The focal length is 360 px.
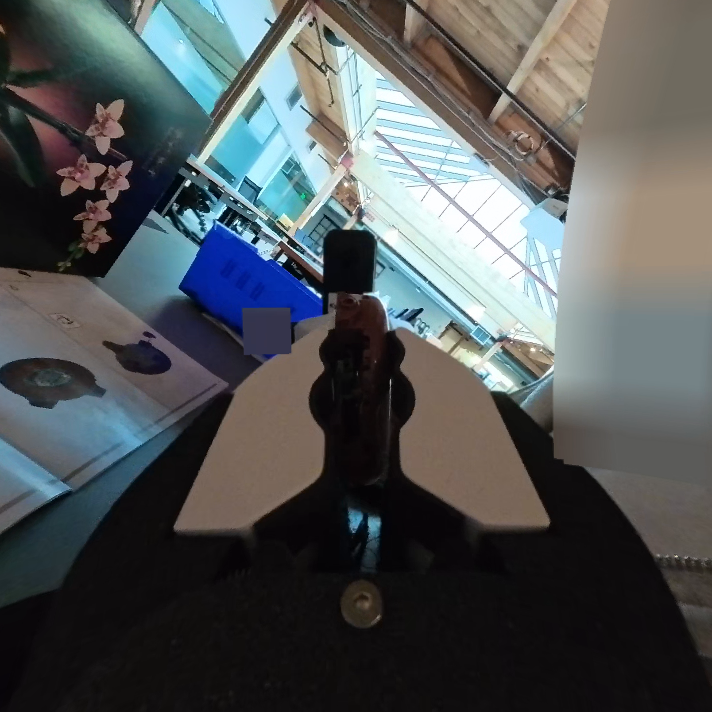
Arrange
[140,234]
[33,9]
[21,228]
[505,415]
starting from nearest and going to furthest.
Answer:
[505,415]
[33,9]
[21,228]
[140,234]

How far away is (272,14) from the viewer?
4444 millimetres

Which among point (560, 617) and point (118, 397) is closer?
point (560, 617)

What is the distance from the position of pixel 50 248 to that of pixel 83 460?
0.20 meters

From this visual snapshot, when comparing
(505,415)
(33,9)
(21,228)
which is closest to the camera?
(505,415)

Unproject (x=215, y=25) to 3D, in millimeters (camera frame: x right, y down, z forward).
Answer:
(-1642, -3893, 4264)

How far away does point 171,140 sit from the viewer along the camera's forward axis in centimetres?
31.4

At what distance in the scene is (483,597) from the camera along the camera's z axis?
0.163 ft

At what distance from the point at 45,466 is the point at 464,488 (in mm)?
193

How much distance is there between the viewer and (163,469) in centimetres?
7.6

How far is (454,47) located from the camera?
3354 mm

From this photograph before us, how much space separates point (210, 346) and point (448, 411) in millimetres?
380

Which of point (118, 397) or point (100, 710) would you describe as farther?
point (118, 397)

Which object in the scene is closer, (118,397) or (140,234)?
(118,397)

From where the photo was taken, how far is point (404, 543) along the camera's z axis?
0.21 meters

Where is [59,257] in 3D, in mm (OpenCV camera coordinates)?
(-246, -81, 303)

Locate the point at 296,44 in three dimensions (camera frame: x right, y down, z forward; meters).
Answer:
(-0.770, -4.106, 4.736)

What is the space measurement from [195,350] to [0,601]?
276 millimetres

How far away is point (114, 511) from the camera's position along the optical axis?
2.66 inches

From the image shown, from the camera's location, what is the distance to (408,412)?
0.320 ft

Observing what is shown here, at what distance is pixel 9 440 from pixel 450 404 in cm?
19.9

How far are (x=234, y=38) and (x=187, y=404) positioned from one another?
18.972 feet

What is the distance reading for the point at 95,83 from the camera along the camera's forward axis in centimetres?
23.1
